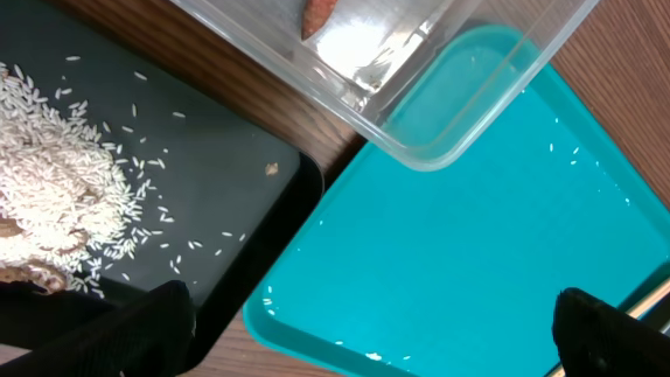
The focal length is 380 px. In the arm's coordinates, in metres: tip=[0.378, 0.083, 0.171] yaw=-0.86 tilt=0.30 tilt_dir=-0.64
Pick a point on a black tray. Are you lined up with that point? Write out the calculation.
Black tray: pixel (224, 196)
Spot straight below the gripper: (296, 120)
Gap right in the picture ≈ -0.051 m
Gap up in the picture ≈ -0.048 m
Picture right, in the arm's axes = (cos(yaw), sin(yaw)) = (cos(-0.86), sin(-0.86)) = (0.652, -0.758)
Picture up, in the arm's axes = (-sin(yaw), cos(yaw)) = (0.758, 0.652)
Move = gap right · picture right + gap up · picture up = -0.051 · (0.652, -0.758) + (-0.048) · (0.758, 0.652) = (-0.070, 0.007) m
Target = tip + move = (0.378, 0.083) + (-0.070, 0.007) = (0.308, 0.090) m
Distance to move = √((-0.070)² + 0.007²) = 0.070 m
Lined up (within 0.02 m)? 0.070 ≥ 0.02, so no
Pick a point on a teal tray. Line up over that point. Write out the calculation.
Teal tray: pixel (428, 262)
Spot straight below the gripper: (296, 120)
Gap right in the picture ≈ 0.106 m
Gap up in the picture ≈ -0.133 m
Picture right, in the arm's axes = (cos(yaw), sin(yaw)) = (cos(-0.86), sin(-0.86)) = (0.652, -0.758)
Picture up, in the arm's axes = (-sin(yaw), cos(yaw)) = (0.758, 0.652)
Move = gap right · picture right + gap up · picture up = 0.106 · (0.652, -0.758) + (-0.133) · (0.758, 0.652) = (-0.032, -0.167) m
Target = tip + move = (0.378, 0.083) + (-0.032, -0.167) = (0.346, -0.084) m
Distance to move = √((-0.032)² + (-0.167)²) = 0.170 m
Lined up to begin with (within 0.02 m)? 0.170 ≥ 0.02, so no
